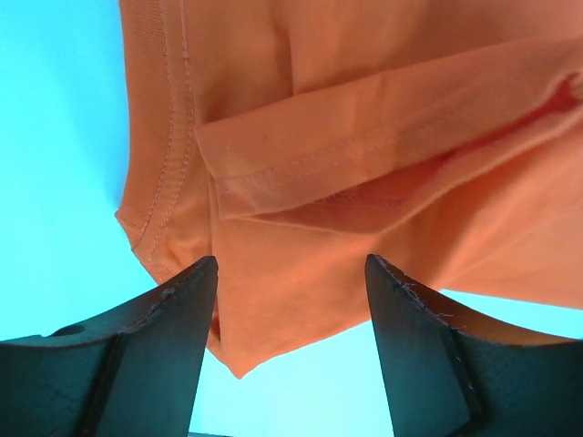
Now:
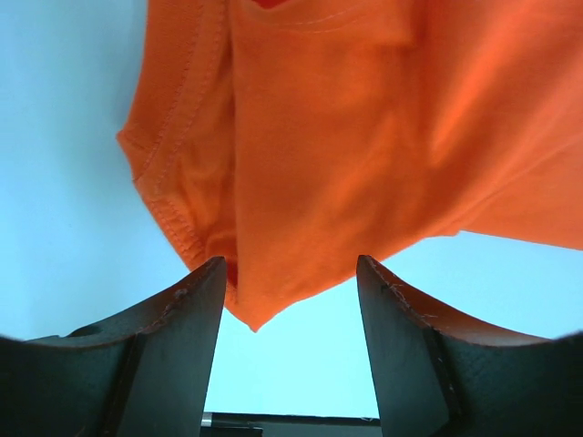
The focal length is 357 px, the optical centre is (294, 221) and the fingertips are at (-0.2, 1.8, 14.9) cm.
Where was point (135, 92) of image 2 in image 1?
[126, 180]
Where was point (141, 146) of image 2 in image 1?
[134, 223]
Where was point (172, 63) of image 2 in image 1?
[155, 155]
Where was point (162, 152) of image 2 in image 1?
[152, 227]
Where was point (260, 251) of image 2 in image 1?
[240, 311]
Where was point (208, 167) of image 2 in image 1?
[193, 237]
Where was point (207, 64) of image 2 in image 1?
[184, 154]
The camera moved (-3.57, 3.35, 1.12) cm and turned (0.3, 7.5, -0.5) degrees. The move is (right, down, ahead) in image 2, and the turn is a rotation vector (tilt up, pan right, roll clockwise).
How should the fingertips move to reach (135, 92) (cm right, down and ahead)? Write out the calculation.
Match in image 1: (126, 180)
Lens distortion: small
Without the rotation = (126, 180) rotated by (-0.3, -7.5, 0.5) degrees = (65, 177)
Shift in y = 177 - 92 = 85 px
Pixels from centre = 177 - 221 = -44 px
Depth = (focal length × move down - pixels from centre × move ahead) / shift = (357 × 3.35 - (-44) × 1.12) / 85 = (1195.95 - (-49.28)) / 85 = 1245.23 / 85 = 14.6 cm
Right of the camera = (x - centre x) × depth / focal length = (135 - 294) × 14.6 / 357 = -6.5 cm
Down from the camera = (y - centre y) × depth / focal length = (92 - 221) × 14.6 / 357 = -5.3 cm
Offset = (right, down, depth) - fingertips = (-6.5, -5.3, 14.6) - (-0.2, 1.8, 14.9) = (-6.3, -7.1, -0.3) cm
Between the fingers? no
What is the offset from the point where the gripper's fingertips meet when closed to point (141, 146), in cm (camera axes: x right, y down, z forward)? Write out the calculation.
Match in image 1: (134, 223)
Lens distortion: small
Without the rotation = (134, 223) rotated by (-0.3, -7.5, 0.5) degrees = (74, 223)
Shift in y = 223 - 146 = 77 px
Pixels from centre = 223 - 221 = 2 px
Depth = (focal length × move down - pixels from centre × move ahead) / shift = (357 × 3.35 - 2 × 1.12) / 77 = (1195.95 - 2.24) / 77 = 1193.71 / 77 = 15.5 cm
Right of the camera = (x - centre x) × depth / focal length = (141 - 294) × 15.5 / 357 = -6.6 cm
Down from the camera = (y - centre y) × depth / focal length = (146 - 221) × 15.5 / 357 = -3.3 cm
Offset = (right, down, depth) - fingertips = (-6.6, -3.3, 15.5) - (-0.2, 1.8, 14.9) = (-6.4, -5.1, 0.6) cm
Between the fingers? no
